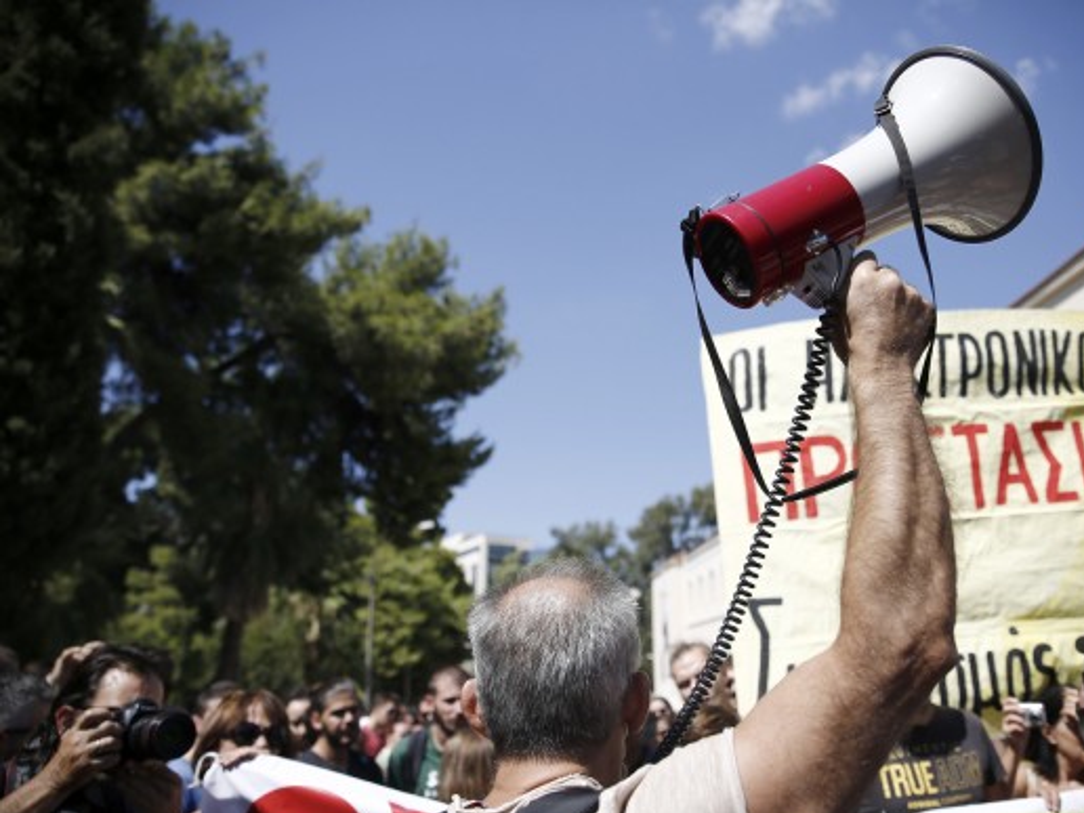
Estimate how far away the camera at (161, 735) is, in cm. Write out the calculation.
Edges: (121, 732), (196, 732)
Real size: about 19.1 cm
Size in the image = 196 - 121 = 75 px
Focal length: about 910 px
Depth = focal length * real size / size in the image = 910 * 19.1 / 75 = 231.7 cm
